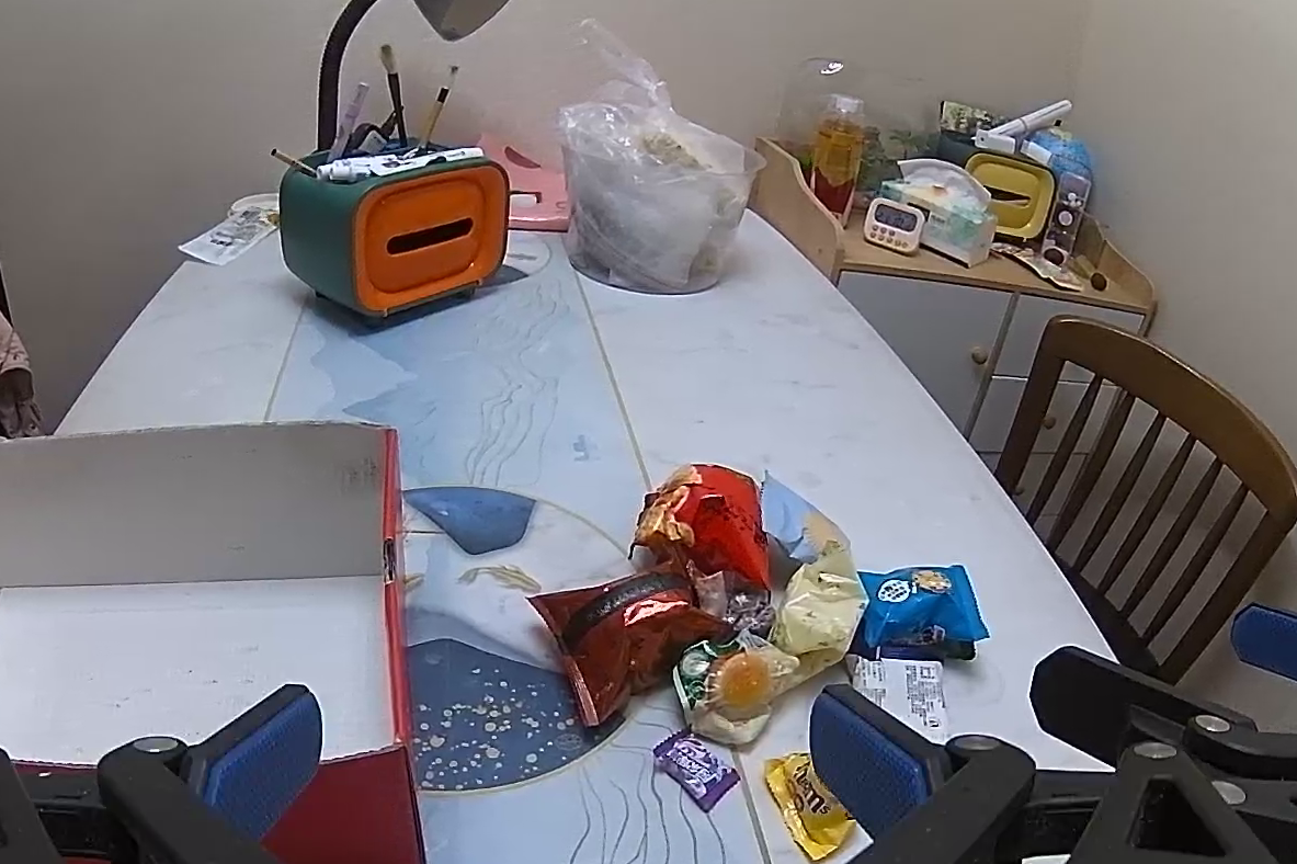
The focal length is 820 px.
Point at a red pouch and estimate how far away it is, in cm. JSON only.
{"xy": [700, 516], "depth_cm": 48.1}
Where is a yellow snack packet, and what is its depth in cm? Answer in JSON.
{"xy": [816, 823], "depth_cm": 36.9}
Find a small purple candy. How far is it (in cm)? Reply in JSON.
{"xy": [682, 754], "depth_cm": 39.5}
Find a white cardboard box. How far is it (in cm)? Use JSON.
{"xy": [79, 597], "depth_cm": 44.6}
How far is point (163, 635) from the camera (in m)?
0.43
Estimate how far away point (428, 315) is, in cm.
78.3
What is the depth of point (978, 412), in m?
1.11
